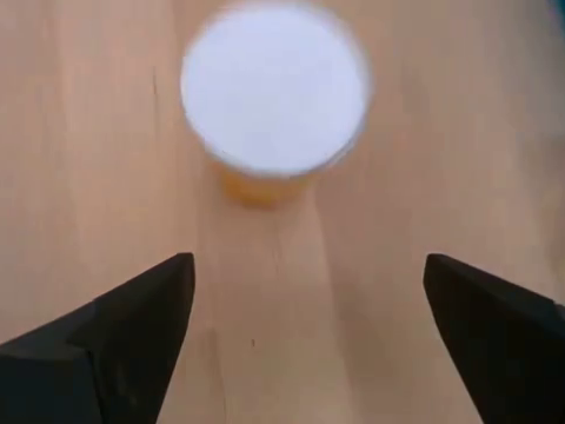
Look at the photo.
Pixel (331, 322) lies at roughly 15.0 cm from the camera.
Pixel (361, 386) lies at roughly 14.7 cm from the camera.
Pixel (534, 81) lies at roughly 17.8 cm from the camera.
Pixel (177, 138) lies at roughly 15.7 cm from the camera.
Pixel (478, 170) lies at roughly 16.8 cm from the camera.
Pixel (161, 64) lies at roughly 16.2 cm from the camera.
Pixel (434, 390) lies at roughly 14.9 cm from the camera.
